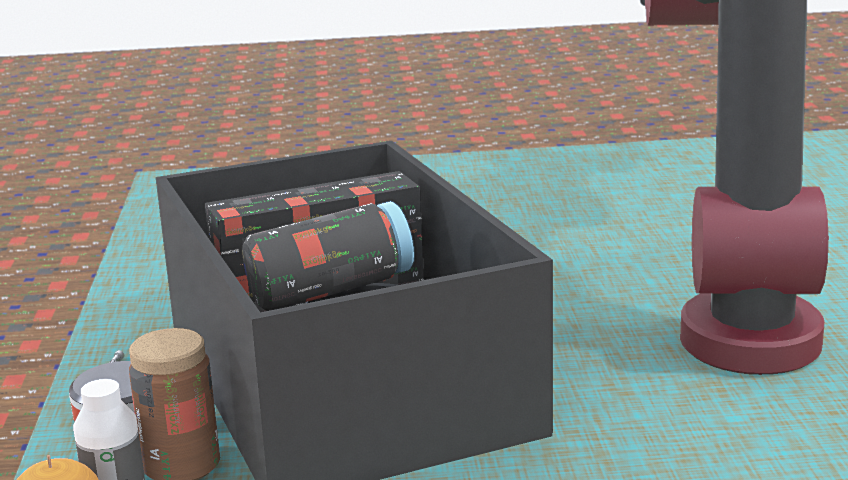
Say whether the spot at pixel (322,424) is located less than 51 inches from the camera that shot this. Yes
What distance is the jar at (327,255) from the camera at (inches)? Tell me briefly. I'd estimate 43.6 inches.
distance camera the spot at pixel (165,313)
Answer in inches. Tell me briefly. It's 55.1 inches away.
Taking the spot at pixel (468,399) as the reference, how far behind it is the spot at pixel (696,135) in depth (inches)? Tell me briefly. The gap is 117.8 inches.
